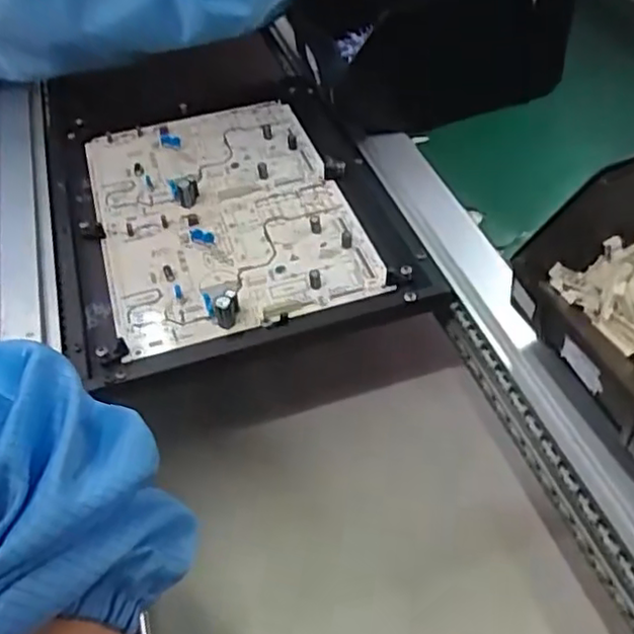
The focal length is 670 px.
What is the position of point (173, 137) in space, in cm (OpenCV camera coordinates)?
(-13.4, -16.8, 62.4)

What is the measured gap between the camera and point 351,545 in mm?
447

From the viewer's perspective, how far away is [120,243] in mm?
538

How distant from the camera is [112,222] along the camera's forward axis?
55.1 cm

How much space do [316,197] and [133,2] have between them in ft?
0.824

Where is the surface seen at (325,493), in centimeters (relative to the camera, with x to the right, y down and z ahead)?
(0.6, 12.5, 47.4)

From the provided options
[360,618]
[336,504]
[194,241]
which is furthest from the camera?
[194,241]

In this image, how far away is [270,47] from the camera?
827mm

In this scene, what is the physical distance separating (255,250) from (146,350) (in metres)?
0.120

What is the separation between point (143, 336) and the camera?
46.6cm

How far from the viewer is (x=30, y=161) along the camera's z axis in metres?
0.618

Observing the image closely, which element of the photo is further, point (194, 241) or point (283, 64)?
point (283, 64)

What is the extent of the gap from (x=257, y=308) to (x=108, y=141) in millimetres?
277

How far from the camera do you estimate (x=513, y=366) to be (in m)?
0.434

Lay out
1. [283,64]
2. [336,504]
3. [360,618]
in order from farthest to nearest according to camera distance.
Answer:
[283,64], [336,504], [360,618]

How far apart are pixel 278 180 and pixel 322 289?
0.147 metres

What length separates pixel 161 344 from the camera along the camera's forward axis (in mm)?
464

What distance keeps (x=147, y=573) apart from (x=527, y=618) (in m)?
0.245

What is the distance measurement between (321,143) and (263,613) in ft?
1.342

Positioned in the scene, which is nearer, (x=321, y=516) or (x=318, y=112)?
(x=321, y=516)

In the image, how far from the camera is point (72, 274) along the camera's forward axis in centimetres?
51.2

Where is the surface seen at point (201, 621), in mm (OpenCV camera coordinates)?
(-75, 196, 430)

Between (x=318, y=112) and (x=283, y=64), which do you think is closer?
(x=318, y=112)
